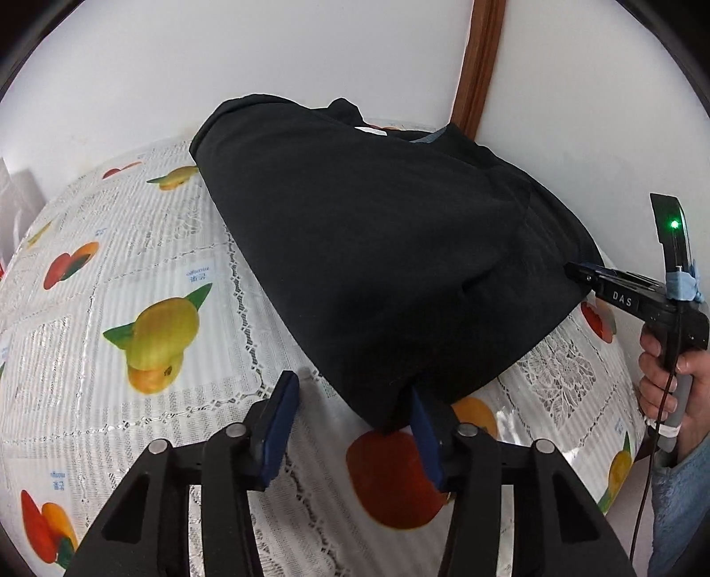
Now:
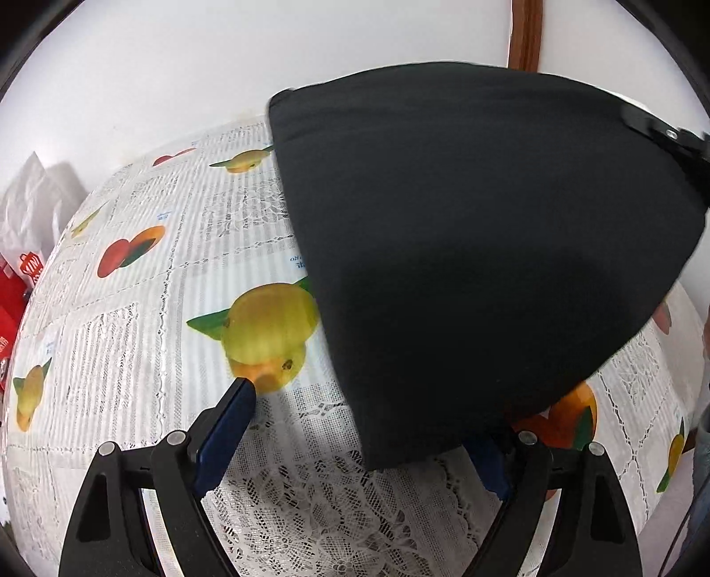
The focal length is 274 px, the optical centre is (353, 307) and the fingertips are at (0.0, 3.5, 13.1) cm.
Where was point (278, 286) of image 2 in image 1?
[173, 300]
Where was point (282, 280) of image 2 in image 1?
[177, 295]
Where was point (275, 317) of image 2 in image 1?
[165, 328]
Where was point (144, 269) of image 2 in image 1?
[78, 283]
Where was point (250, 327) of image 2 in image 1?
[146, 338]
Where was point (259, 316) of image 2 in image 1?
[154, 328]
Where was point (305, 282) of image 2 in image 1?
[193, 296]
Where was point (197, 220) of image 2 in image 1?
[124, 237]
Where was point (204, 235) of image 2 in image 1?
[126, 253]
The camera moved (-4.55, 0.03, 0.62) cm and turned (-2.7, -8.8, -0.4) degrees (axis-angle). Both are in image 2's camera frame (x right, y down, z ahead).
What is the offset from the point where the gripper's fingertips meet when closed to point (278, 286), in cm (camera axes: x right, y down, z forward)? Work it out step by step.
Match in image 1: (173, 300)
Lens distortion: too large to triangulate
Depth by eye ≈ 15.3 cm
Right of the camera = (x − centre x) × depth ÷ focal length = (278 − 353) × 15.3 ÷ 274 = -4.2 cm
Down from the camera = (y − centre y) × depth ÷ focal length = (286 − 307) × 15.3 ÷ 274 = -1.2 cm
From the fingertips = (right, down, depth) − fingertips = (-4.2, -1.2, 15.3) − (0.0, 3.5, 13.1) = (-4.2, -4.7, 2.2) cm
Would closing now pinch that exact spot? no
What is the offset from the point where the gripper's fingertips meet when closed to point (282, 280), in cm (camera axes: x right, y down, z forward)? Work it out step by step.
Match in image 1: (177, 295)
Lens distortion: too large to triangulate
Depth by eye ≈ 15.5 cm
Right of the camera = (x − centre x) × depth ÷ focal length = (282 − 353) × 15.5 ÷ 274 = -4.0 cm
Down from the camera = (y − centre y) × depth ÷ focal length = (280 − 307) × 15.5 ÷ 274 = -1.5 cm
From the fingertips = (right, down, depth) − fingertips = (-4.0, -1.5, 15.5) − (0.0, 3.5, 13.1) = (-4.0, -5.0, 2.4) cm
Would closing now pinch that exact spot? no
